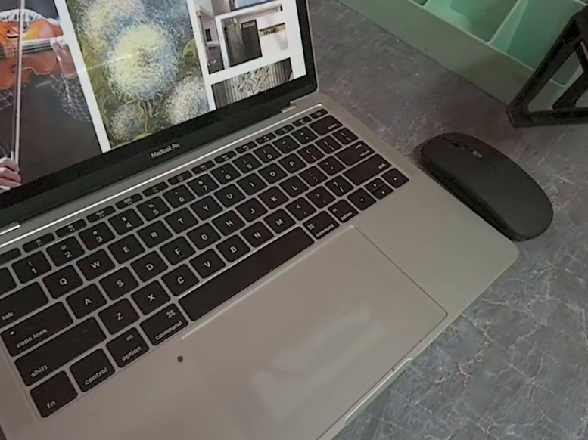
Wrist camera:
Q1. If you measured the black mouse @ x=487, y=181 with a tape, what would you get along its longest side?
A1. My estimate is 10.9 centimetres.

Q2. Measure how far the laptop @ x=200, y=263 and the black mouse @ x=487, y=181 are from each other.
A2. Just about 22.9 centimetres.

Q3. What's the distance to the black mouse @ x=487, y=181 from the camera position?
A3. Somewhere near 40.3 centimetres.

